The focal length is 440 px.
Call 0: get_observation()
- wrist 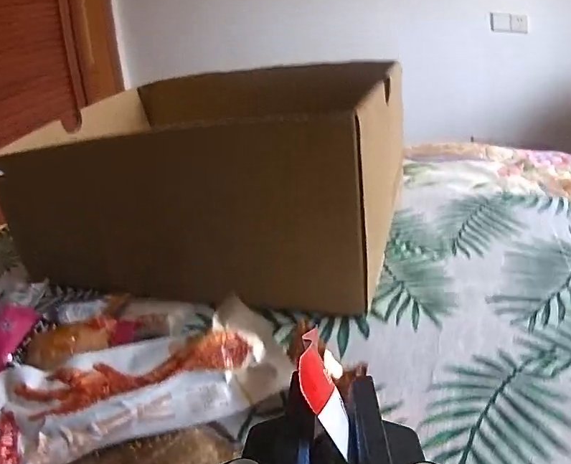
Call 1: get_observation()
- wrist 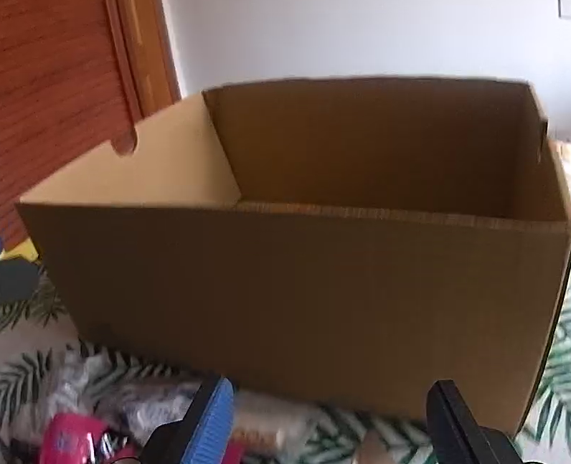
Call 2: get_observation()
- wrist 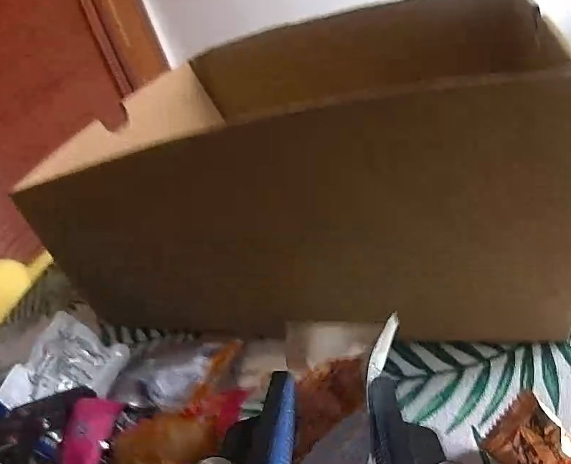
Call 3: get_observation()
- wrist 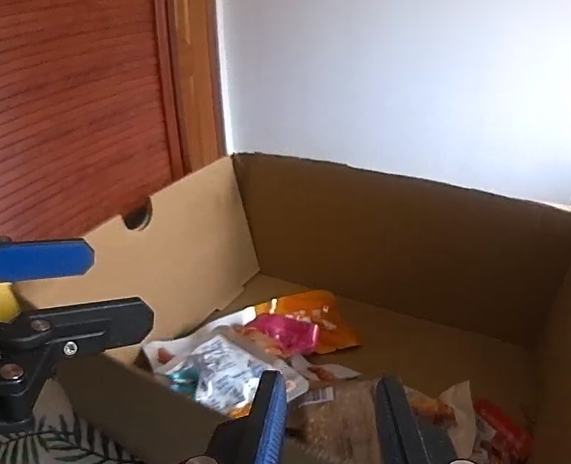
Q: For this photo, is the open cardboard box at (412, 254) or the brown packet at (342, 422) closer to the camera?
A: the brown packet
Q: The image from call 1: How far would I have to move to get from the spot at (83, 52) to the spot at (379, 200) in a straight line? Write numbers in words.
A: thirty-nine inches
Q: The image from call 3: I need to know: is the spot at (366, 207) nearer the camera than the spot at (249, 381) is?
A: no
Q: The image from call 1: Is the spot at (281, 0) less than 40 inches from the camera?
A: no
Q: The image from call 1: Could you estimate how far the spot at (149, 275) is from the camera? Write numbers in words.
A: nine inches
